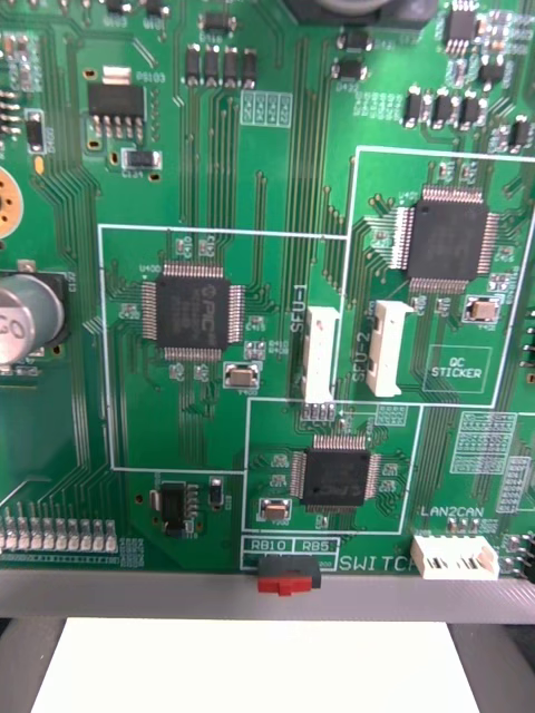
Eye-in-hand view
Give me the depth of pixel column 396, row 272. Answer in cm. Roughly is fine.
6
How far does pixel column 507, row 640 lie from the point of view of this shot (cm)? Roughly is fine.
8
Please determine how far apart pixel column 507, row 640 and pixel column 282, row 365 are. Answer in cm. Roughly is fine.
7
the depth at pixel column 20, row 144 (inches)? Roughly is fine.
2
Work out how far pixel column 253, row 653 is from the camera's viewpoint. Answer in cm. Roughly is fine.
27
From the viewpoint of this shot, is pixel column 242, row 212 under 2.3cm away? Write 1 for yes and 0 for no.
0
